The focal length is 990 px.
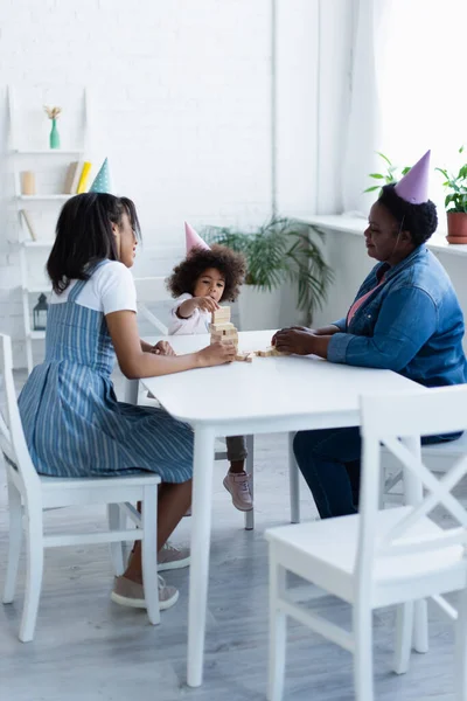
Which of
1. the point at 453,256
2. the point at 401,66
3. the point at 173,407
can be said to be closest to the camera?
the point at 173,407

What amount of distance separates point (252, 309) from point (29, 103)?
1663mm

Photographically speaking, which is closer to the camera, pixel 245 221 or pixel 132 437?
pixel 132 437

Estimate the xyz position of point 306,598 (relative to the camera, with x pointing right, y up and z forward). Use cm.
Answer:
(15, -51, 202)

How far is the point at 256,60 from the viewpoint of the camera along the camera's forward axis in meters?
5.70

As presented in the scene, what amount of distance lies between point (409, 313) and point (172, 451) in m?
0.68

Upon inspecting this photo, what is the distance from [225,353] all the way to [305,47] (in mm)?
3681

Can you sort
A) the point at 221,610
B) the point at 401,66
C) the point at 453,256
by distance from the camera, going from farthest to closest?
1. the point at 401,66
2. the point at 453,256
3. the point at 221,610

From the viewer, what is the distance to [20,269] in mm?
5551

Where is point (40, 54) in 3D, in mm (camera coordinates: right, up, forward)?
(-1046, 1603, 5352)

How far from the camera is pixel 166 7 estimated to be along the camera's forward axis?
18.0 feet

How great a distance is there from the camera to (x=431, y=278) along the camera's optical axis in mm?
2547

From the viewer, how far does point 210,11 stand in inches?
219

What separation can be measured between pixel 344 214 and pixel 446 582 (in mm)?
4155

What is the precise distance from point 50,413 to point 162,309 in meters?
3.45

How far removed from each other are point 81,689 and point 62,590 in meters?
0.55

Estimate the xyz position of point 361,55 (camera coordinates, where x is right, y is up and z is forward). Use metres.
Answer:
(0.70, 1.61, 5.38)

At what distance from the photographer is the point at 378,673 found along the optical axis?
221 cm

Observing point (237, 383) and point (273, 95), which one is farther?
point (273, 95)

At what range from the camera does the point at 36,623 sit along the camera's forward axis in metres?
2.46

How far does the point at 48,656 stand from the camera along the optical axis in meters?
2.29

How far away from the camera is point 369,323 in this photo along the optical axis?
264 centimetres
